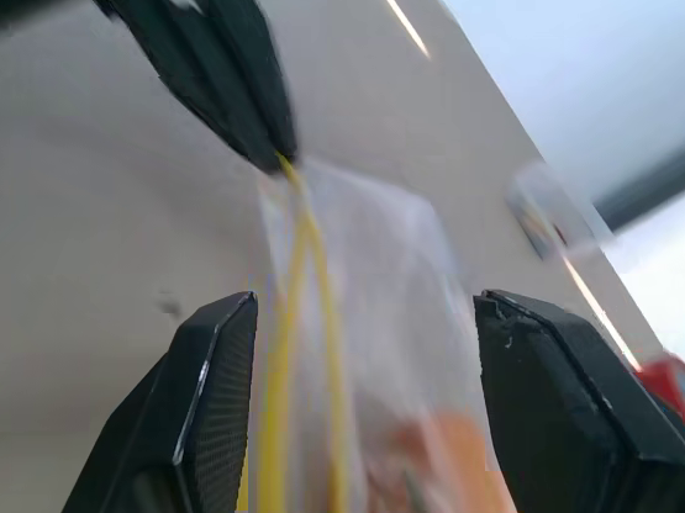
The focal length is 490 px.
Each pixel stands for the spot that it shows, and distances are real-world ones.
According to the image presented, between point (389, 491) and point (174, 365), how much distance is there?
0.526 ft

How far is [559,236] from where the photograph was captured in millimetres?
502

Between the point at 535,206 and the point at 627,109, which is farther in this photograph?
the point at 627,109

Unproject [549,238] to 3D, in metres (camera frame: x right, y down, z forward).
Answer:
(0.213, -0.018, 0.504)

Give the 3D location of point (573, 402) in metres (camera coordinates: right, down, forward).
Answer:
(0.030, 0.019, 0.064)

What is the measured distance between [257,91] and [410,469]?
170 millimetres

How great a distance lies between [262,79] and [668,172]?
93.0 cm

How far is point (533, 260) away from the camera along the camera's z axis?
498 millimetres

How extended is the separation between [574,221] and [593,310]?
10.0cm

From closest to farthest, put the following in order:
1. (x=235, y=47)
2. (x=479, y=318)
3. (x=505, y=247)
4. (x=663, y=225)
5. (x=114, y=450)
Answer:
(x=114, y=450), (x=479, y=318), (x=235, y=47), (x=505, y=247), (x=663, y=225)

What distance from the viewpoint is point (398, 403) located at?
23.7 cm

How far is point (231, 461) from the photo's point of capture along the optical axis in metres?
0.073

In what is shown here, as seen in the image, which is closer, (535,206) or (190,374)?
(190,374)

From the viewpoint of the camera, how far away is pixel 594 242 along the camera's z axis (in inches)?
20.34

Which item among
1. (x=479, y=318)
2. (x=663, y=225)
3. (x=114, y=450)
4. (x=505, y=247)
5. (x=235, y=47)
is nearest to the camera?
(x=114, y=450)

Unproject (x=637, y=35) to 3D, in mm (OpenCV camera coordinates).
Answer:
(529, -398, 878)

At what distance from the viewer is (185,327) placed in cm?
7.6

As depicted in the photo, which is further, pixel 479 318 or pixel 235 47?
pixel 235 47

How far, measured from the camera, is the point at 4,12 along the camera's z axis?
13.4 cm

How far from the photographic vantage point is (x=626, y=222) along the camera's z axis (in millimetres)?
885

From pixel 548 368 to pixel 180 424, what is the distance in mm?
50

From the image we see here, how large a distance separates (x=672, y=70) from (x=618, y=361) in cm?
101.5

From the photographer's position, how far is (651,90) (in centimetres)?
87.4
